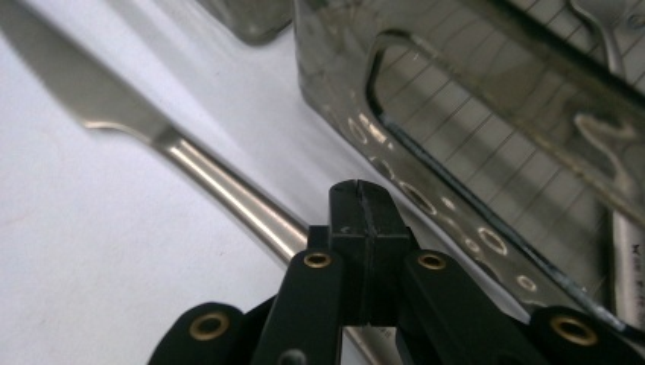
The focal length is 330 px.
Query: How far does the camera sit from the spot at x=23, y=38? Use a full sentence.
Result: The distance between the lens and the spot at x=23, y=38 is 140 millimeters.
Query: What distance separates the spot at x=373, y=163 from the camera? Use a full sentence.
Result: The spot at x=373, y=163 lies at roughly 117 millimeters from the camera.
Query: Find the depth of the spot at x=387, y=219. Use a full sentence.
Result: From where the picture was taken, the spot at x=387, y=219 is about 80 millimeters away.
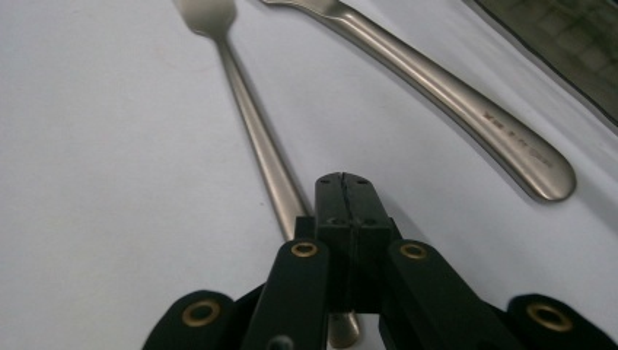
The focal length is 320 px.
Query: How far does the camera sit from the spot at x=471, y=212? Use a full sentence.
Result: The distance between the lens and the spot at x=471, y=212 is 109 millimeters.
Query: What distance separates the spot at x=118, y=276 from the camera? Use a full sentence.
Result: The spot at x=118, y=276 lies at roughly 108 millimeters from the camera.
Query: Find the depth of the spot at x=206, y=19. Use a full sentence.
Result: From where the picture was taken, the spot at x=206, y=19 is about 138 millimeters away.
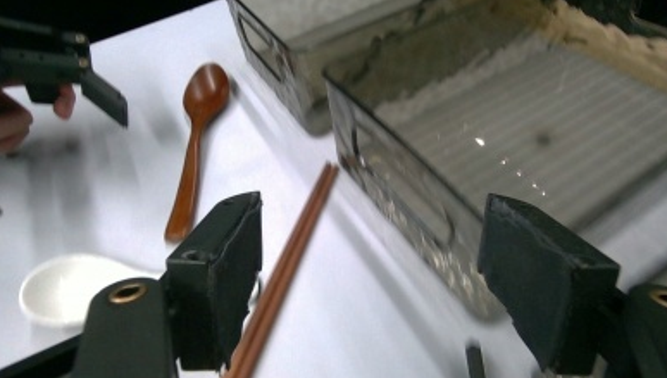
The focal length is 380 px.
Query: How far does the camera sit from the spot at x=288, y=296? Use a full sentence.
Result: The distance between the lens and the spot at x=288, y=296 is 215 millimeters.
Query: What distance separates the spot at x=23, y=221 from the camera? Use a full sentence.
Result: The spot at x=23, y=221 lies at roughly 278 millimeters from the camera.
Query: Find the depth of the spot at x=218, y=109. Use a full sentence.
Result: From where the picture was taken, the spot at x=218, y=109 is about 320 millimeters away.
